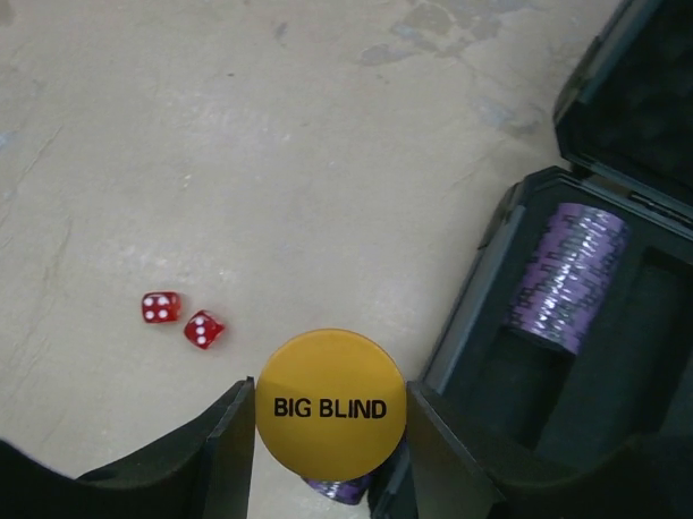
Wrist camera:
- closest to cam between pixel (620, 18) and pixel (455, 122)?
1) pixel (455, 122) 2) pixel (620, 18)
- 2
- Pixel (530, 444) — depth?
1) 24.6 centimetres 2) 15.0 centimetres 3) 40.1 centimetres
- 1
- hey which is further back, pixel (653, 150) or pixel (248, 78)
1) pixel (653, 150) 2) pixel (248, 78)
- 2
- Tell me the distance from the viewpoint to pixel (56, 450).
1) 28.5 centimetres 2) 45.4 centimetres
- 1
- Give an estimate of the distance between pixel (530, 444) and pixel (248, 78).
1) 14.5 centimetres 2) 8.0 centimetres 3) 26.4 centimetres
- 3
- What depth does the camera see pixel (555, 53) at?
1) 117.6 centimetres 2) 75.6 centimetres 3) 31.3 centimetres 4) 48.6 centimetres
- 3
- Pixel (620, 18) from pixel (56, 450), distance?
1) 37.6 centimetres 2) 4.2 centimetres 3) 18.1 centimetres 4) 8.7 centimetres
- 1
